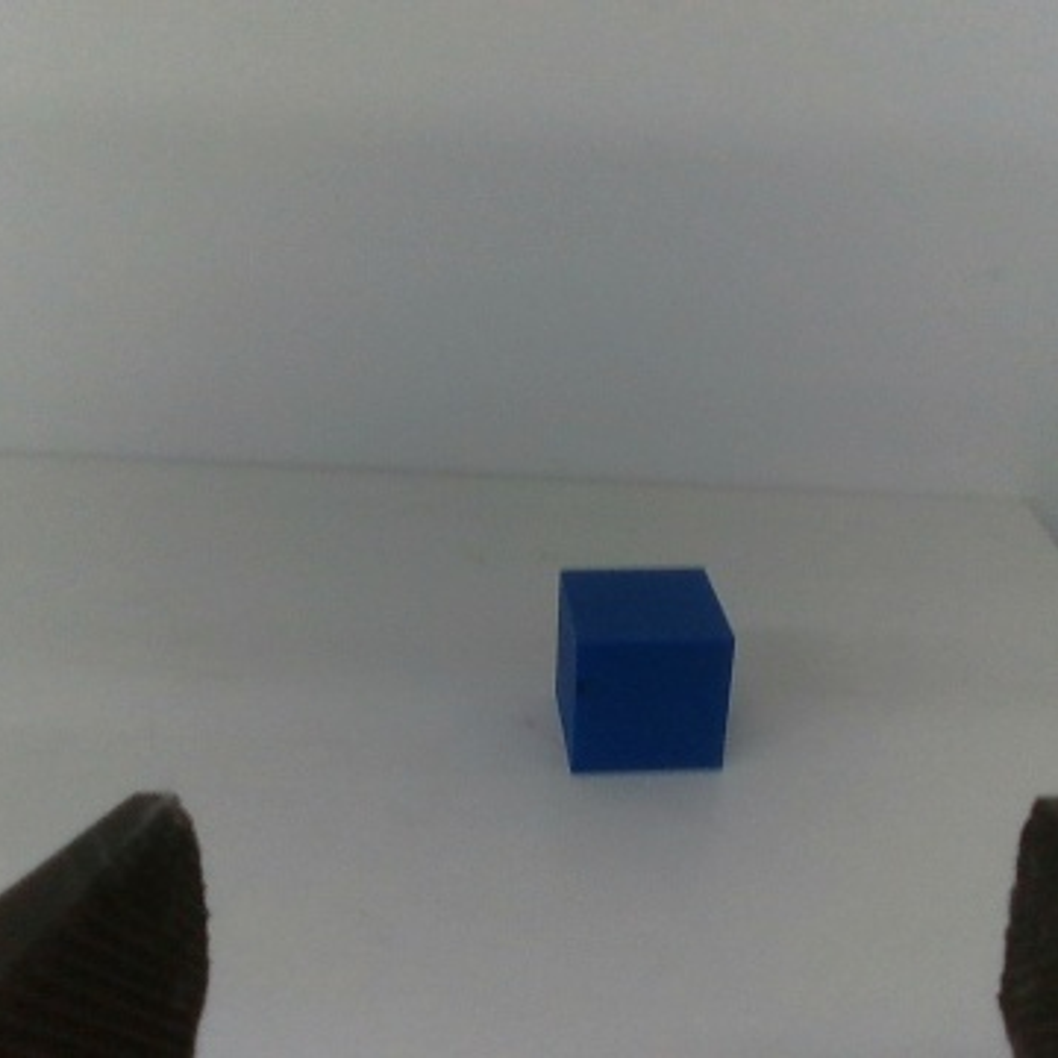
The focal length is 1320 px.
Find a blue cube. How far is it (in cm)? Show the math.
Position in the image: (645, 633)
Edges: (642, 572), (647, 769)
Size in the image = √((647 - 642)² + (769 - 572)²) = 197 px
Real size ≈ 6.6 cm
Depth = focal length · real size / size in the image = 1320 · 6.6 / 197 = 44.2 cm
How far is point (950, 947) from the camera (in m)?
0.363
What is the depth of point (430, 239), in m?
0.624
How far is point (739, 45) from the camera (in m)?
0.579
